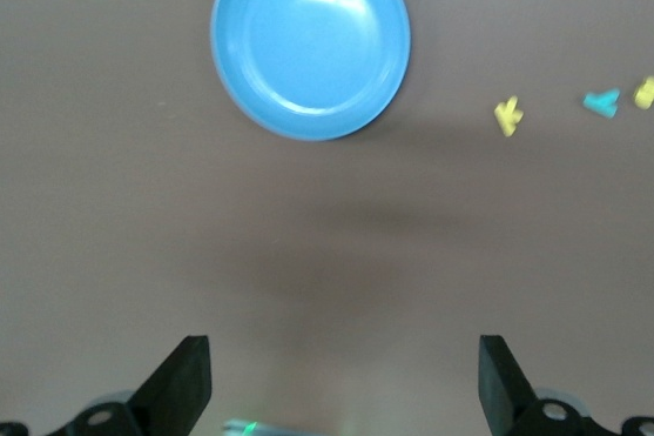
by how far is the blue plate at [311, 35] above or below the gripper axis in the wrist cam image
A rough figure will do. -> Jog 7in up.
How far ahead of the fingertips is the blue plate, measured along the gripper's pointing direction? A rough figure will do. -> Close to 12in.
What side-to-side motion aligns the claw with the blue plate? A rough figure will do. -> Close to 2in left.
